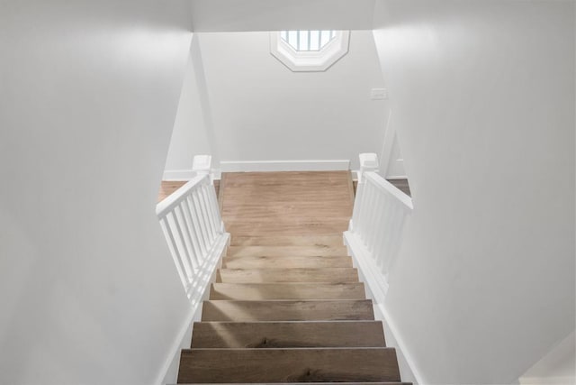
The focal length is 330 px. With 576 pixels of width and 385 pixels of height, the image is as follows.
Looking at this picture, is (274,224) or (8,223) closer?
(8,223)

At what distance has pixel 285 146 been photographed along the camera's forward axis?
4.45m

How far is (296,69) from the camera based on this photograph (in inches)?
149

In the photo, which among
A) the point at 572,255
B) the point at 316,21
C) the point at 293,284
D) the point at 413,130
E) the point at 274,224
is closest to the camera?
the point at 572,255

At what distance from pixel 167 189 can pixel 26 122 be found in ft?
13.1

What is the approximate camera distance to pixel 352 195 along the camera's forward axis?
4.29 meters

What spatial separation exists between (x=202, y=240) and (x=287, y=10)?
1.70 meters

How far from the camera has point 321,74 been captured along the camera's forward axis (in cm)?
382

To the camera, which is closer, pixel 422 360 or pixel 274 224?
pixel 422 360

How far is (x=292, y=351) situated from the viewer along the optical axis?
183 centimetres

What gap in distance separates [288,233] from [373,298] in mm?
1709

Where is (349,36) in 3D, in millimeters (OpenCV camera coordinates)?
(652, -1647, 3510)

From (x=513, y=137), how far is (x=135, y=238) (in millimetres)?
1250

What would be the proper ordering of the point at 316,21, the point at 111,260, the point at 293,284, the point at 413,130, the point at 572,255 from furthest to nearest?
the point at 293,284 > the point at 316,21 > the point at 413,130 > the point at 111,260 > the point at 572,255

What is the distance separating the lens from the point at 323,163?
459 centimetres

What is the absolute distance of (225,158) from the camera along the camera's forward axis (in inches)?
179

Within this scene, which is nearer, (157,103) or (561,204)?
(561,204)

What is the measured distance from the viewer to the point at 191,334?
1979 millimetres

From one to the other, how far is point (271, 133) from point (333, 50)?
1256 millimetres

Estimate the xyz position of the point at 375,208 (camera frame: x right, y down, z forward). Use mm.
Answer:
(617, 114, 2334)

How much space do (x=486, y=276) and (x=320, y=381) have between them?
1.21m

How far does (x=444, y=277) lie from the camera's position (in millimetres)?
1188

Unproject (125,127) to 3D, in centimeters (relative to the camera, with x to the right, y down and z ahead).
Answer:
(-56, -22, 115)
